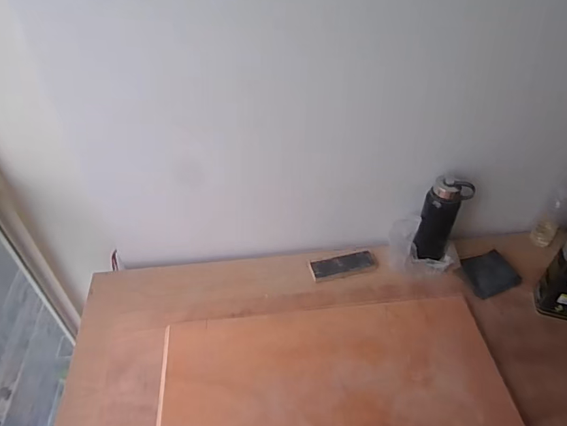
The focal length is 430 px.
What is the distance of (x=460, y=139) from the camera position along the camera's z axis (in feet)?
3.723

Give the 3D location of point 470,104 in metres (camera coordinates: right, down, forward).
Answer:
(0.485, -0.280, 1.099)

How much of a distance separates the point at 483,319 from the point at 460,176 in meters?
0.386

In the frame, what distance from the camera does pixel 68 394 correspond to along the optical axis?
36.86 inches

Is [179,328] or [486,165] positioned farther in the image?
[486,165]

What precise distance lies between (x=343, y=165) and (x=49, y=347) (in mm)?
1005

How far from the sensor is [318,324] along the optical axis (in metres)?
1.012

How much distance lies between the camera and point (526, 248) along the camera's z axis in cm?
116.4

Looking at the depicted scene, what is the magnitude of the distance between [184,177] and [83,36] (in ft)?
1.260

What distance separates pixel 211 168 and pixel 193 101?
0.175 metres

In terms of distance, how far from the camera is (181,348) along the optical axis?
982 millimetres

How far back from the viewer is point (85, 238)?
3.852ft

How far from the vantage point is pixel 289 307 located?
3.511 ft

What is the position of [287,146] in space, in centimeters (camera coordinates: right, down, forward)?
(1.2, -17.3, 112.3)

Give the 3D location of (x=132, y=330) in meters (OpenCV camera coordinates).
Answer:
(-0.351, 0.274, 1.013)

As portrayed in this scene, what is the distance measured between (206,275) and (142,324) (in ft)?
0.650

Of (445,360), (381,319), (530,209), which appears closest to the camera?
(445,360)

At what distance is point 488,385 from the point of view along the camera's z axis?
2.844ft

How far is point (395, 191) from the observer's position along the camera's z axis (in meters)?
1.210

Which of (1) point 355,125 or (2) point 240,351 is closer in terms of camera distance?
(2) point 240,351

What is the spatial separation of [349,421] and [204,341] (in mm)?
372

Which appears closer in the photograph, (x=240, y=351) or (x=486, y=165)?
(x=240, y=351)

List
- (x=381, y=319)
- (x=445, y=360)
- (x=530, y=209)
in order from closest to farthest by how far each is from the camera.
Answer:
1. (x=445, y=360)
2. (x=381, y=319)
3. (x=530, y=209)
